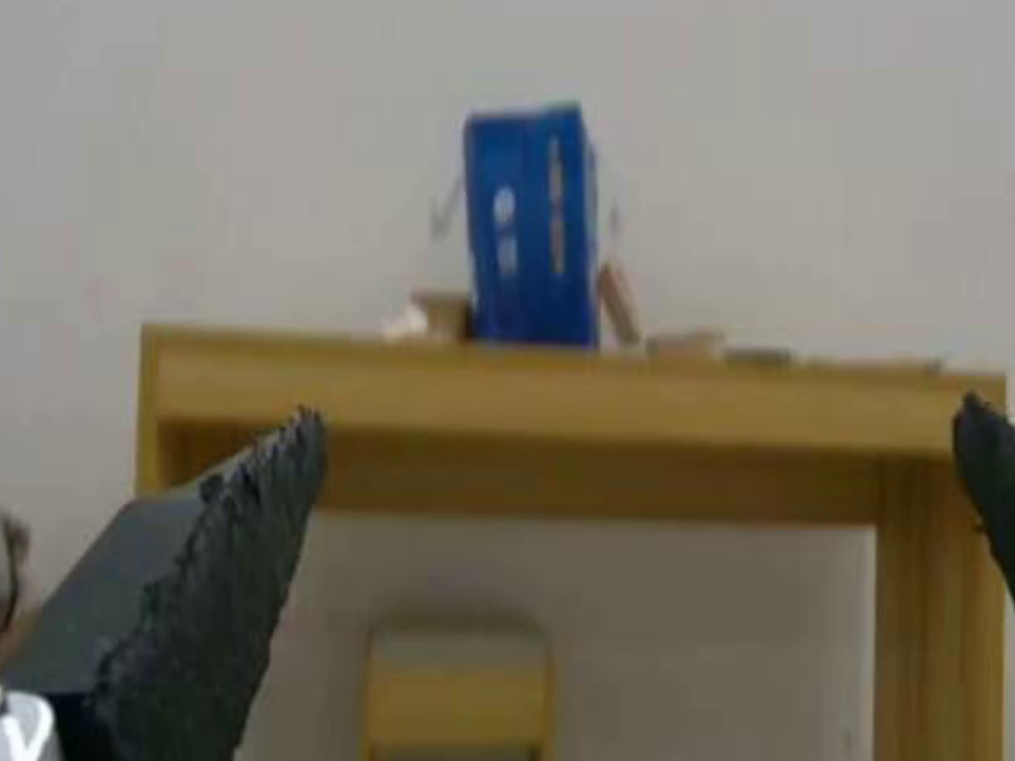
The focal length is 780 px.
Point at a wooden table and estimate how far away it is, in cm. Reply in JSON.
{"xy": [564, 392], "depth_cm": 126.2}
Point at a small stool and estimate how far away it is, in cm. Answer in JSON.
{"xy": [458, 705], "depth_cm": 137.4}
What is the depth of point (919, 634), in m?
1.458
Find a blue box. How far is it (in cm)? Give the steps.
Position in the image: (530, 249)
Opposite edges: (467, 228), (594, 225)
Span in the image = sqrt((594 - 467)**2 + (228 - 225)**2) = 127 px
Real span ~ 22.0 cm
Distance from the camera = focal length * real span / span in the image = 780 * 22.0 / 127 = 135.1 cm
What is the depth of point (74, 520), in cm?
157.3
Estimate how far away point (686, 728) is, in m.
1.708
